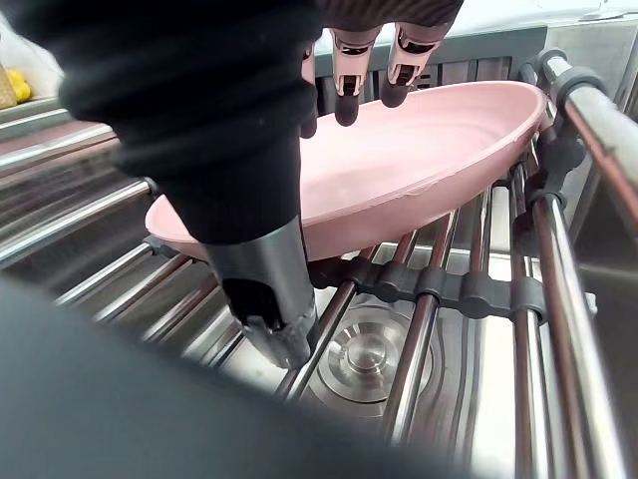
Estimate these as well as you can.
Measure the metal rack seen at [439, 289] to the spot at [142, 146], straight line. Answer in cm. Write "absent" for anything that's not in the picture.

10.7

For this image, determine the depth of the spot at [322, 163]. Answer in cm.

27.9

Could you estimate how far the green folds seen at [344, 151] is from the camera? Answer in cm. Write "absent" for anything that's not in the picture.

absent

